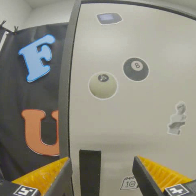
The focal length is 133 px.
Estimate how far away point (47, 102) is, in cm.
63.6
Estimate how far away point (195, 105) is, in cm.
19.5
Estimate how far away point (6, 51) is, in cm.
68.0
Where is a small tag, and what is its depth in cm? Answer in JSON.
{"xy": [130, 184], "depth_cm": 19.2}
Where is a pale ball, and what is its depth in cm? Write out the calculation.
Position in the image: (103, 85)
Edges: (88, 85), (117, 85)
Apparent span = 117 - 88 = 29 px
Real span: about 4.2 cm
Distance from the camera = focal length * real span / apparent span = 133 * 4.2 / 29 = 19.3 cm
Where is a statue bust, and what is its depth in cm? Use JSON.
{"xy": [177, 118], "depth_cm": 19.4}
